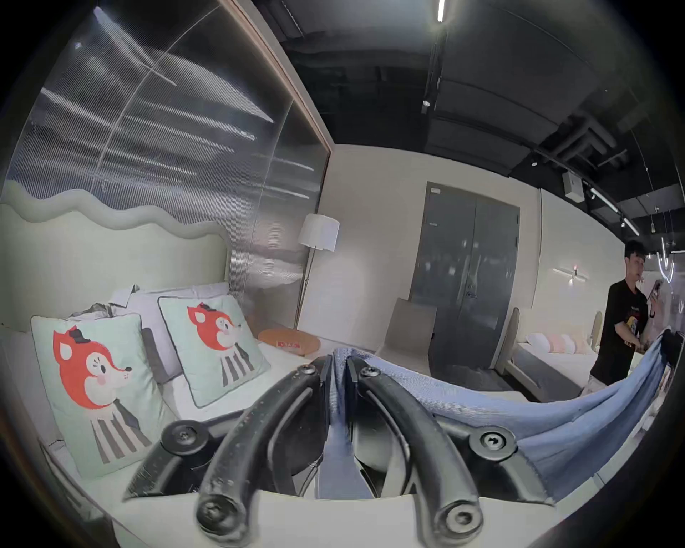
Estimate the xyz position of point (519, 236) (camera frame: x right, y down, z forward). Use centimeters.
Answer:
(242.5, -51.4, 206.1)

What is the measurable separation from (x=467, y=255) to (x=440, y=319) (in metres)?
0.883

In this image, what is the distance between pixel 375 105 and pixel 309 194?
1.907 m

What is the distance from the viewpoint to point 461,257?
2.274m

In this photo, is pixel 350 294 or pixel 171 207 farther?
pixel 350 294

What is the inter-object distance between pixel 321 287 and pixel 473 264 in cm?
199.0

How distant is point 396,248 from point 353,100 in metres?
2.551

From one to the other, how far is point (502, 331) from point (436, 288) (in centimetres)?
120.7

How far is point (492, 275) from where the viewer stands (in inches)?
85.78

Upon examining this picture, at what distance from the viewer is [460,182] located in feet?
7.342

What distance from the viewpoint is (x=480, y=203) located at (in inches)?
86.22

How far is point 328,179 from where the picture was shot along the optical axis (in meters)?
2.619

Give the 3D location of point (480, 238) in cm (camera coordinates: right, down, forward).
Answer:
(177.7, -45.6, 220.6)

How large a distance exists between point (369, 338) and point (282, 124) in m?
2.570

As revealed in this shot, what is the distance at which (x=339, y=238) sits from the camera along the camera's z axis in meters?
2.584

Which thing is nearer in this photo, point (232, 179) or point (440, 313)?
point (232, 179)

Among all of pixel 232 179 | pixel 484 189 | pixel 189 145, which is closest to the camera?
pixel 189 145

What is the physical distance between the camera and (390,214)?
2.451 m

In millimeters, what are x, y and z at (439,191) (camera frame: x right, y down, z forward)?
(1257, -1067, 2310)

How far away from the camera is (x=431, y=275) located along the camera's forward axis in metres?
2.361

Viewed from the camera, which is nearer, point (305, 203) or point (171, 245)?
point (171, 245)

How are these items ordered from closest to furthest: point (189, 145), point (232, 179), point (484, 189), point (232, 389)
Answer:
point (232, 389) < point (189, 145) < point (232, 179) < point (484, 189)

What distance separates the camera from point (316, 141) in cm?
214.3
